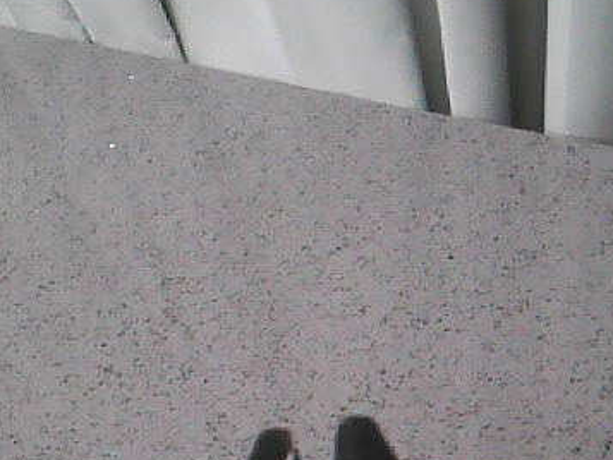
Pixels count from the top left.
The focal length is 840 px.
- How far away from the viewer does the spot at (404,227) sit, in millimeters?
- Close to 457mm.
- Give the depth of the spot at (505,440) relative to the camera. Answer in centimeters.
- The depth is 34.9cm.
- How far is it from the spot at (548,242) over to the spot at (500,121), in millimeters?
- I get 117mm.
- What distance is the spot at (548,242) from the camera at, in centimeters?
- 42.5cm, roughly.
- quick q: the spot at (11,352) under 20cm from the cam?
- no
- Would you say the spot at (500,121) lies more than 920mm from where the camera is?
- no
